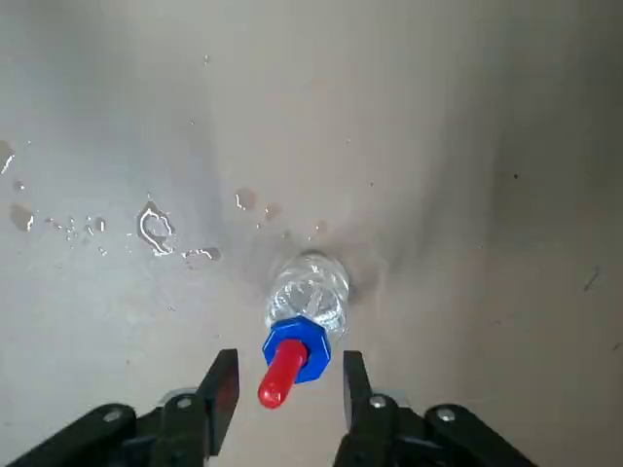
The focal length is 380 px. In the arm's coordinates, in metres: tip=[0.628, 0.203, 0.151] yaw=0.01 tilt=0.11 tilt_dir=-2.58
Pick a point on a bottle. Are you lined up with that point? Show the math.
Bottle: pixel (308, 299)
Where the gripper would land: (304, 326)
Error right in the image ≈ -0.001 m
Error up in the image ≈ 0.003 m
Image right, in the arm's axes = (cos(yaw), sin(yaw)) = (cos(0.01), sin(0.01)) = (1.000, 0.010)
Image up, in the arm's axes = (-sin(yaw), cos(yaw)) = (-0.010, 1.000)
Move = error right · image right + error up · image up = -0.001 · (1.000, 0.010) + 0.003 · (-0.010, 1.000) = (-0.001, 0.003) m
New position = tip + move = (0.628, 0.203) + (-0.001, 0.003) = (0.627, 0.206) m
Length of the move = √((-0.001)² + 0.003²) = 0.003 m
Lined up (within 0.02 m)? 0.003 < 0.02, so yes
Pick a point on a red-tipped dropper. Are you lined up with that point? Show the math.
Red-tipped dropper: pixel (288, 360)
Where the gripper would land: (304, 326)
Error right in the image ≈ -0.005 m
Error up in the image ≈ -0.009 m
Image right, in the arm's axes = (cos(yaw), sin(yaw)) = (cos(0.01), sin(0.01)) = (1.000, 0.010)
Image up, in the arm's axes = (-sin(yaw), cos(yaw)) = (-0.010, 1.000)
Move = error right · image right + error up · image up = -0.005 · (1.000, 0.010) + (-0.009) · (-0.010, 1.000) = (-0.005, -0.009) m
New position = tip + move = (0.628, 0.203) + (-0.005, -0.009) = (0.623, 0.194) m
Length of the move = √((-0.005)² + (-0.009)²) = 0.010 m
Lined up (within 0.02 m)? 0.010 < 0.02, so yes
